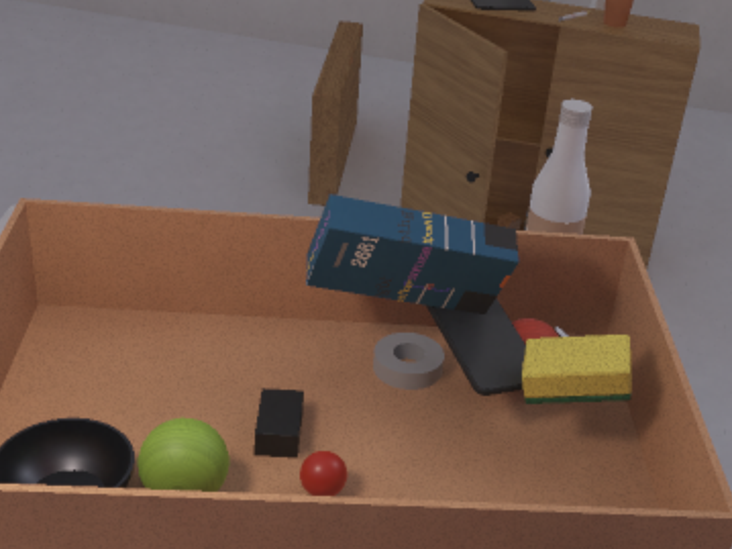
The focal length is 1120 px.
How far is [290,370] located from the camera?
1089 millimetres

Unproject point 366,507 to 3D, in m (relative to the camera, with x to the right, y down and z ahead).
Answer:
(0.000, 0.161, 0.773)

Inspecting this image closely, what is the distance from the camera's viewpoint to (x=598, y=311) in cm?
115.8

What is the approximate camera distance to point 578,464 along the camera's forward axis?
997mm

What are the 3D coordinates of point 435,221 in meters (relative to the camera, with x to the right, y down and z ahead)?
(0.062, -0.046, 0.993)

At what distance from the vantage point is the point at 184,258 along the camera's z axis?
1.127 metres

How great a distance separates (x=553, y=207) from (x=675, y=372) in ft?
0.870

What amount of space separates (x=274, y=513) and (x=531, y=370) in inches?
11.40

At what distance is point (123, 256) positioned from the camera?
1.126 metres

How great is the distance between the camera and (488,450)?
1.006 m

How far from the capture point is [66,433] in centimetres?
95.1

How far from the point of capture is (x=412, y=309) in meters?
1.158

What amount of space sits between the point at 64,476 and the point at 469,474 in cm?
34.3

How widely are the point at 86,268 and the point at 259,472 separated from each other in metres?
0.306

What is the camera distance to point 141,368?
107.8 cm

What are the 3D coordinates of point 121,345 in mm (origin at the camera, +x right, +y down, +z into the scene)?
(-237, 70, 1106)
